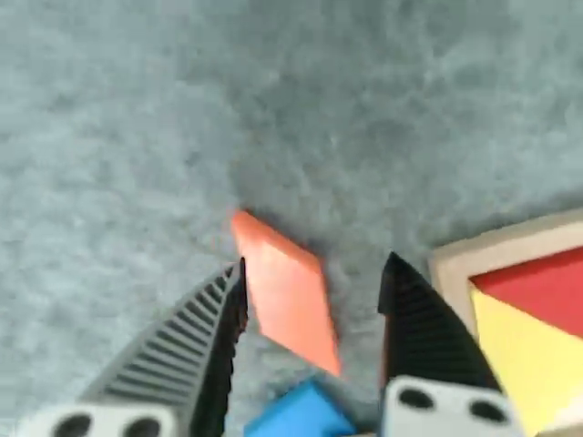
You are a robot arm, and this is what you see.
Can you tell if the spot at (403, 290) is more than 3 in away from the camera? Yes or no? -> Yes.
For the orange parallelogram at (287, 293) and the spot at (404, 334), whose distance to the camera is larger? -> orange parallelogram at (287, 293)
Which is at less depth: the spot at (121, 17) or the spot at (51, 343)? -> spot at (121, 17)
What depth would a depth sensor at the camera report for the spot at (112, 290), in inches? Number only. -> 5.9
Give the depth of the spot at (264, 166) relative to the camera. [inches] Number only. -> 5.4
Now find how far the orange parallelogram at (287, 293) is from the spot at (112, 290). [inches] Number only. -> 2.5
Determine whether the spot at (155, 86) is positioned at a distance of less than 2.9 in from the camera. Yes or no? -> No.
